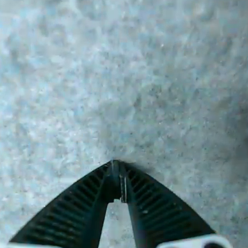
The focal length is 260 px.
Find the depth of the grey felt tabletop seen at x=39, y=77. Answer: The depth is 0.125 meters.
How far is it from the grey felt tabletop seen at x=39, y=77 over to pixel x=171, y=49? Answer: They're about 0.063 meters apart.
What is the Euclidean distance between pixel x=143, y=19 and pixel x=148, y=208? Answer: 0.080 meters or so.
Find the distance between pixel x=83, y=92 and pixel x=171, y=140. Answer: I get 0.050 meters.
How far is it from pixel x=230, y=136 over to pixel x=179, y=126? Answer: Somewhere around 0.026 meters.
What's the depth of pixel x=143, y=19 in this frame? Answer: Estimated at 0.116 meters.
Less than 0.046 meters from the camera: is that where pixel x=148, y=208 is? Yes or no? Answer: No
